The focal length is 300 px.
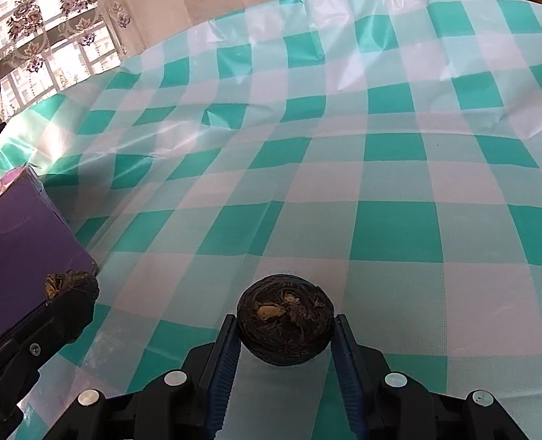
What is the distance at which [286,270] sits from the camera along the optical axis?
0.18 m

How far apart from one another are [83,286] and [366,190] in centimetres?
19.7

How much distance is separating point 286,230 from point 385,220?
0.225 ft

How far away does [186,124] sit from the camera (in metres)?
0.39

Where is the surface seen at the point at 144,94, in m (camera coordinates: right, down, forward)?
(-0.221, -0.224, 0.451)

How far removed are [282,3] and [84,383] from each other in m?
0.50

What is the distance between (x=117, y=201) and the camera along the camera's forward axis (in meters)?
0.35

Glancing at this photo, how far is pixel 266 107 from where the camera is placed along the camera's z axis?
1.321 feet

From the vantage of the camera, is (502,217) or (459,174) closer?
(502,217)

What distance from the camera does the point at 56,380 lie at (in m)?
0.16

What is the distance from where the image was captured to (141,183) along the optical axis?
360mm

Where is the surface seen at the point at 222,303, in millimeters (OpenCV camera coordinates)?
(-30, 51, 173)

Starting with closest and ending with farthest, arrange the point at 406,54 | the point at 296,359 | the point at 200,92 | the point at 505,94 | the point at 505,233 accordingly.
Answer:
the point at 296,359, the point at 505,233, the point at 505,94, the point at 406,54, the point at 200,92

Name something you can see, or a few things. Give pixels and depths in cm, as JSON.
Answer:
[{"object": "checked bench", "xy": [403, 183], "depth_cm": 20.9}]

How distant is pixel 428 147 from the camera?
23.8 cm

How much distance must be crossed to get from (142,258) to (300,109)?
27.3 cm

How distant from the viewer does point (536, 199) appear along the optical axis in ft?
0.51

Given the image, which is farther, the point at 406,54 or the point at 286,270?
the point at 406,54
